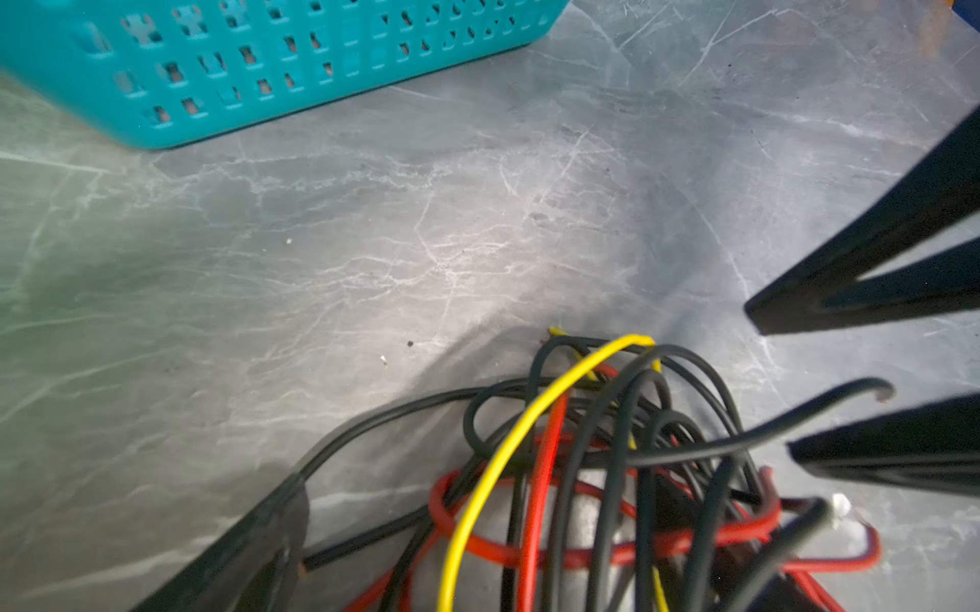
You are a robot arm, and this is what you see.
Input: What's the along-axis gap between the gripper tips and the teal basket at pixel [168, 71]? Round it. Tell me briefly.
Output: 2 inches ahead.
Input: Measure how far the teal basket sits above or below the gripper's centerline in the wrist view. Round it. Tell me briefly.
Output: 4 inches up in the tool frame.
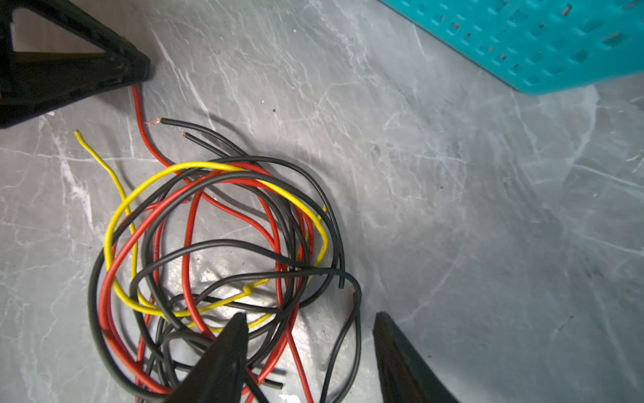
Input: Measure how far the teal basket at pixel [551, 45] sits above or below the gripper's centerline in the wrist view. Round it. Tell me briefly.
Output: 4 inches up in the tool frame.
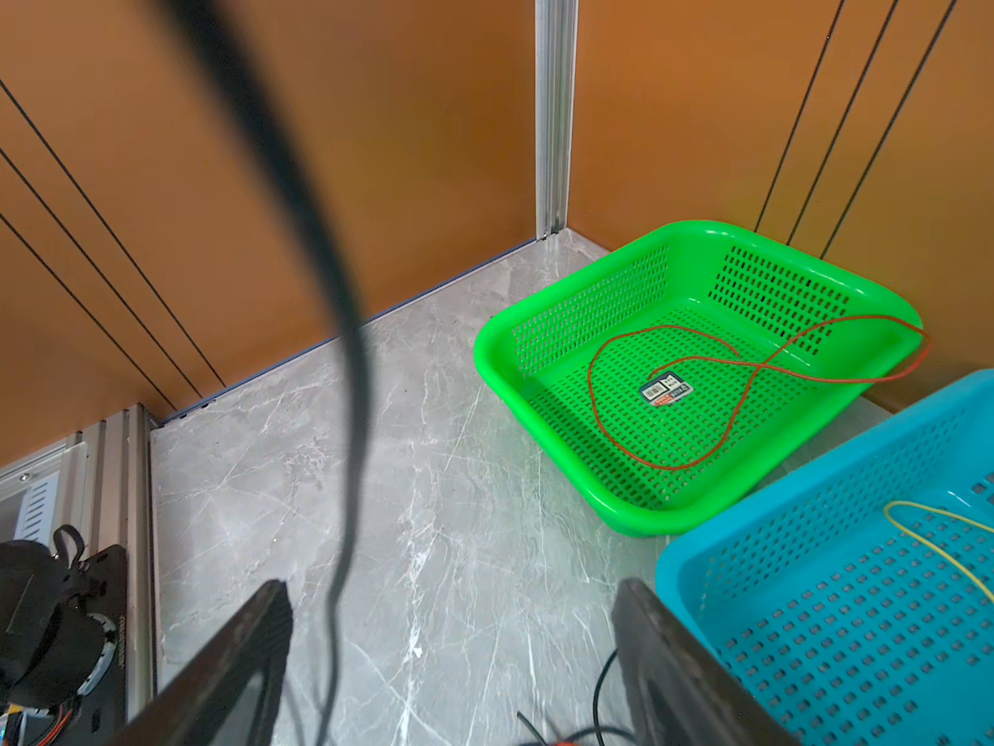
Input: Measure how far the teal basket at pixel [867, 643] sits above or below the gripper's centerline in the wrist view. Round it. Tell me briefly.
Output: 9 inches down in the tool frame.
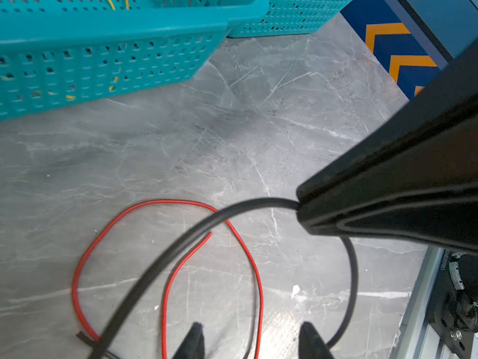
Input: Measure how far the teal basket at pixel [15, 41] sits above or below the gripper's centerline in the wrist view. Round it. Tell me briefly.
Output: 4 inches up in the tool frame.
